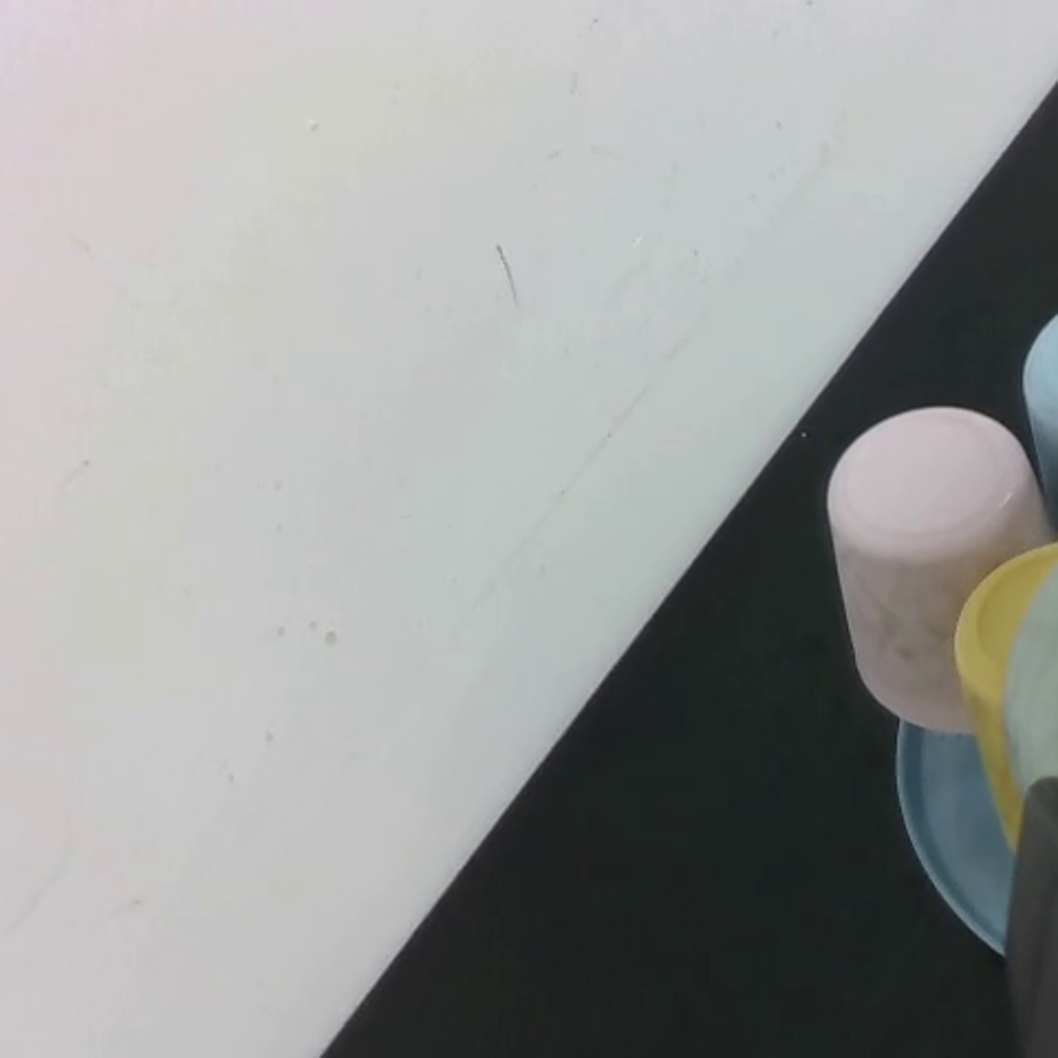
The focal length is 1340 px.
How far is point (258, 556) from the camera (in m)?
0.47
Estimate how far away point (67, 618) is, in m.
0.42
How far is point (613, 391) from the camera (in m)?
0.57
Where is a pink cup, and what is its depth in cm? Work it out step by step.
Pixel: (933, 494)
Edges: (867, 682), (982, 414)
Span in the image = sqrt((982 - 867)^2 + (682 - 414)^2) = 292 px
Actual span ≈ 9.6 cm
Depth = focal length * actual span / span in the image = 1340 * 9.6 / 292 = 44.1 cm
